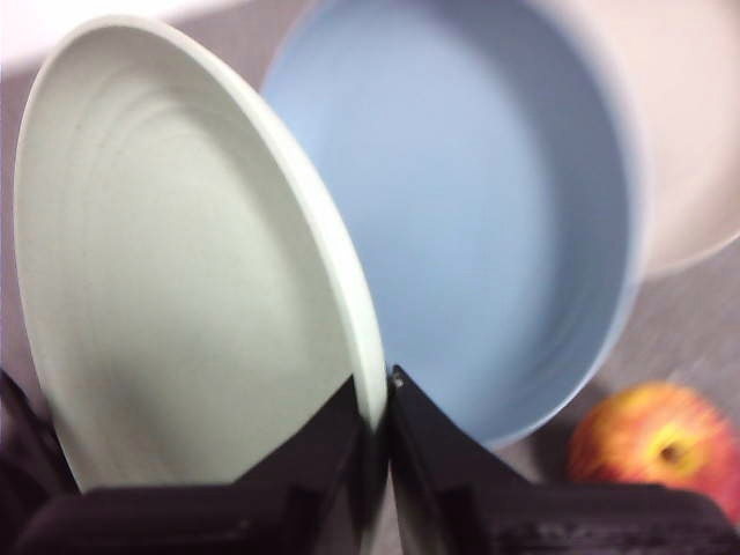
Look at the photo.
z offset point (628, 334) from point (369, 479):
22.9 cm
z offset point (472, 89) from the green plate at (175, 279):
3.7 cm
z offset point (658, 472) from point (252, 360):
6.0 cm
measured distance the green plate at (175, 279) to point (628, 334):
27.9 cm
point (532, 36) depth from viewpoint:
18.2 cm
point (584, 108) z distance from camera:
17.6 cm
